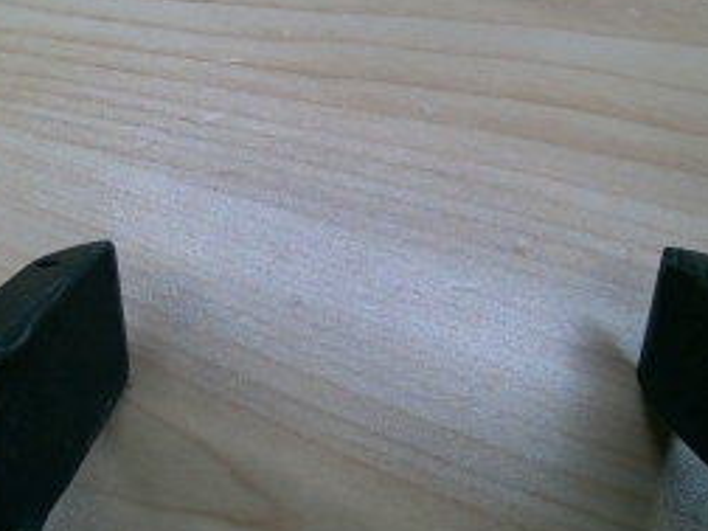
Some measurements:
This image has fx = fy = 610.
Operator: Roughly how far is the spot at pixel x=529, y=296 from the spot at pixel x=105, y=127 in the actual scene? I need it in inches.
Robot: 3.5
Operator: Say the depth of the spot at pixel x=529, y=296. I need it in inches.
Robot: 4.3
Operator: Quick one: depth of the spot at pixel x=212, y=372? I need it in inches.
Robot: 4.0
